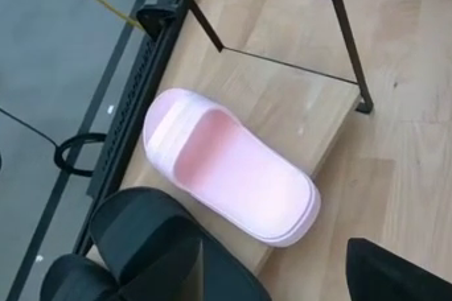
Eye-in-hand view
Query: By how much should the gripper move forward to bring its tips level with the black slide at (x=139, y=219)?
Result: approximately 10.8 inches
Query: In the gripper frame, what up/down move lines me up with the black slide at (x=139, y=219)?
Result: down by 4.8 inches
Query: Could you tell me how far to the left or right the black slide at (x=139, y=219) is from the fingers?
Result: left by 4.0 inches
